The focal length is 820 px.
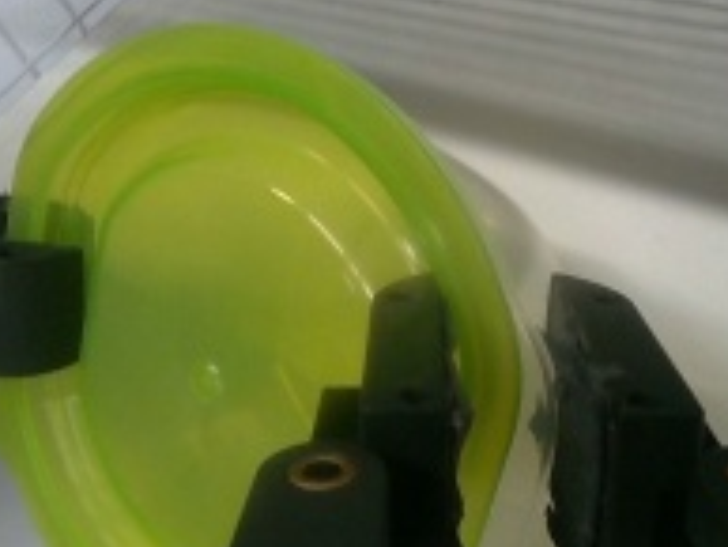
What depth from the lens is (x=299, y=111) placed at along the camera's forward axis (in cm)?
12.3

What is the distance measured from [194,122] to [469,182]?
0.09 meters

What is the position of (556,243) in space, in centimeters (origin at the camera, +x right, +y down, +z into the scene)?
(4.6, -0.7, 19.5)

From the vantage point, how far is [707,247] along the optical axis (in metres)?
0.18

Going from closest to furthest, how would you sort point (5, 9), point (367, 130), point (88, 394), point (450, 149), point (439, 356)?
point (439, 356), point (367, 130), point (88, 394), point (450, 149), point (5, 9)

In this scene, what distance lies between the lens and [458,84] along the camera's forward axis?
238mm

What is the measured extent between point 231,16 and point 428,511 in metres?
0.25

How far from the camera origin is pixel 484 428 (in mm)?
97

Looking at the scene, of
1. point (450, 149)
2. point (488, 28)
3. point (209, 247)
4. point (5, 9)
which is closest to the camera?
point (209, 247)

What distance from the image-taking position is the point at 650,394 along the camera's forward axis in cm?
7.6

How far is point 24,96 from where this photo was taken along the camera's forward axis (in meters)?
0.30

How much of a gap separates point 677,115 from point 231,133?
4.97 inches

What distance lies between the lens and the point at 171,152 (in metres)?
0.14

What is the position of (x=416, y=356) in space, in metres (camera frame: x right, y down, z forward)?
(0.006, 0.009, 0.086)

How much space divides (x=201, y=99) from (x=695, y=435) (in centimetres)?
9.6

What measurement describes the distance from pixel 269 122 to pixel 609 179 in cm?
10.5

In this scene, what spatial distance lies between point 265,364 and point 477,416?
0.153 ft

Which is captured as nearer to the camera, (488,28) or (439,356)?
(439,356)

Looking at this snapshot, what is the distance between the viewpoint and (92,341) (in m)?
0.16

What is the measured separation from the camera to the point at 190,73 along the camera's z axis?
134 millimetres

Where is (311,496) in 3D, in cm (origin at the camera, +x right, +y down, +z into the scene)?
(-0.4, 1.9, 6.8)

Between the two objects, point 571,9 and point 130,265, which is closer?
point 130,265

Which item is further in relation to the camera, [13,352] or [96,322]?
[96,322]
